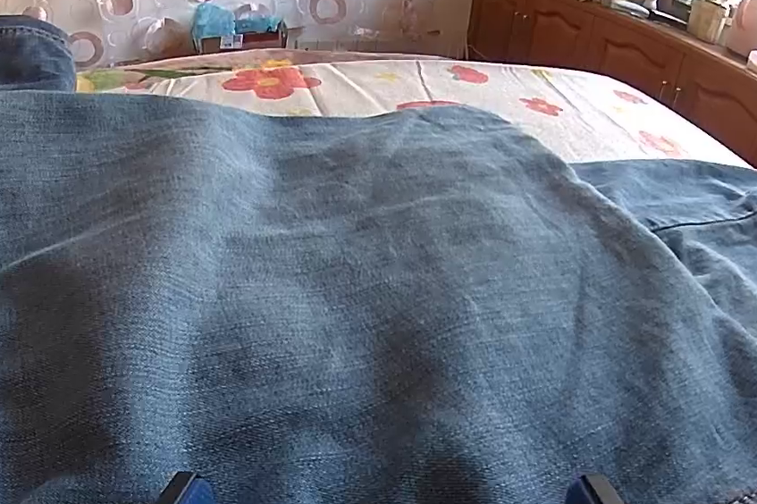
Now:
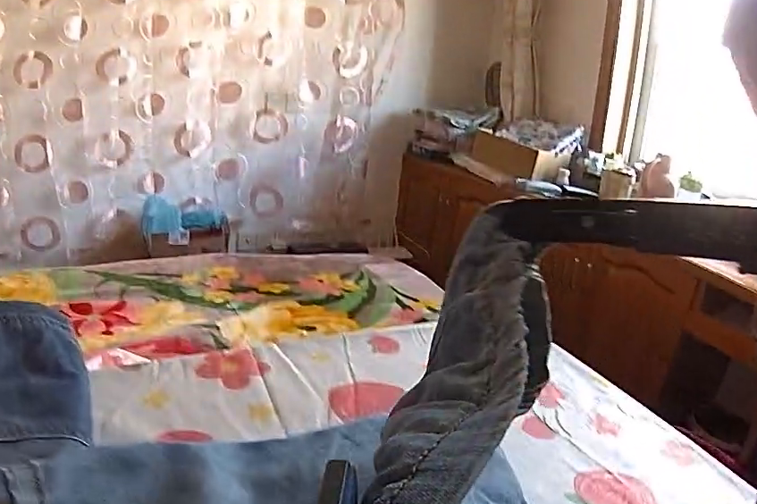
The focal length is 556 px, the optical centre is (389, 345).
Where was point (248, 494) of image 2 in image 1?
[266, 171]
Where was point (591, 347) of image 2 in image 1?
hidden
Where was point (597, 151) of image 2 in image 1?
out of view
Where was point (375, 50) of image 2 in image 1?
out of view
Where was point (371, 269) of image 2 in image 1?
hidden
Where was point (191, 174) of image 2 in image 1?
out of view
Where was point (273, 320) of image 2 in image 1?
hidden
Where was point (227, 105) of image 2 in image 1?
out of view
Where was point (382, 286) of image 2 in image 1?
hidden
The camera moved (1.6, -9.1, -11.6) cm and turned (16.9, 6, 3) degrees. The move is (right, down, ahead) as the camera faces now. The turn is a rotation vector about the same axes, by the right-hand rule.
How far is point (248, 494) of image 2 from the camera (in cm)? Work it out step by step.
Same point in image 1: (266, 171)
Lens distortion: too large to triangulate
Estimated depth ≈ 31.4 cm
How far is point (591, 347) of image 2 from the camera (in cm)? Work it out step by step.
Same point in image 1: hidden, so can't triangulate
Estimated depth ≈ 167.5 cm
